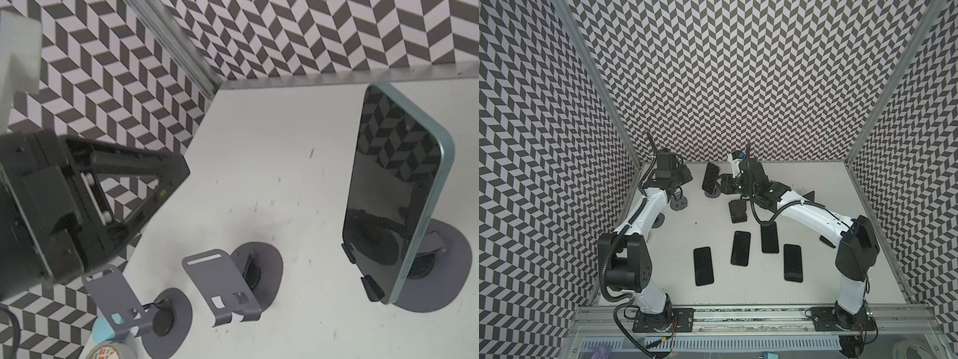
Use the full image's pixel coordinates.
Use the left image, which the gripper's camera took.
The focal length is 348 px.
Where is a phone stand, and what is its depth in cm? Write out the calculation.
Position in the image: (449, 269)
Edge pixels: (421, 311), (457, 230)
Span in pixels = √((457 − 421)² + (311 − 230)²) = 89 px
Physical span ≈ 7.5 cm
Depth = focal length × physical span ÷ span in pixels = 348 × 7.5 ÷ 89 = 29.3 cm
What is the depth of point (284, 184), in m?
0.44
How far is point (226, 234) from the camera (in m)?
0.46
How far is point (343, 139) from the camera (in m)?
0.42
